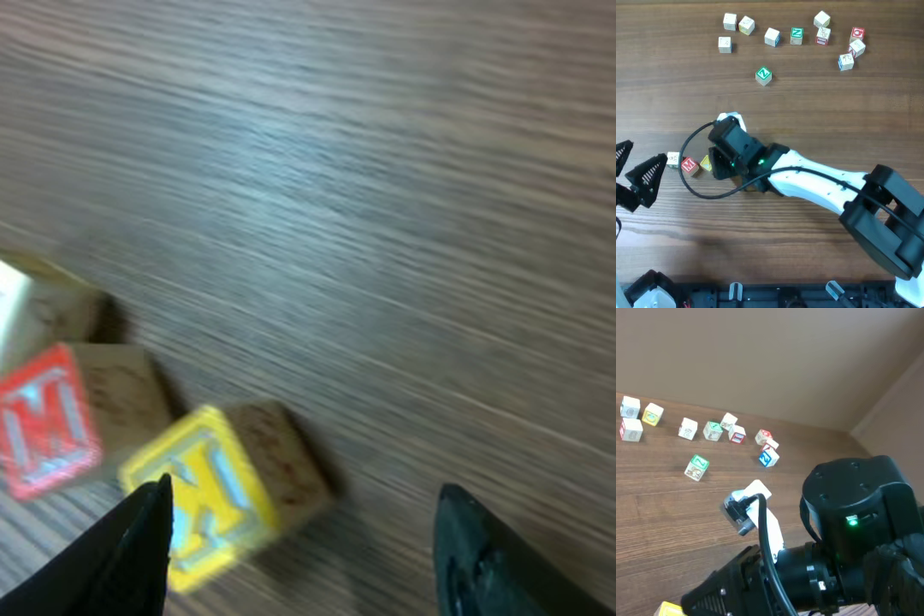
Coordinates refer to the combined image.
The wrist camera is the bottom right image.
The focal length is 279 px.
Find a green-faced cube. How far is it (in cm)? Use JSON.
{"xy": [697, 468], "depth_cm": 48.6}
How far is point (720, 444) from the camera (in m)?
0.622
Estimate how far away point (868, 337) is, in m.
0.803
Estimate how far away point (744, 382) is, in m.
0.728
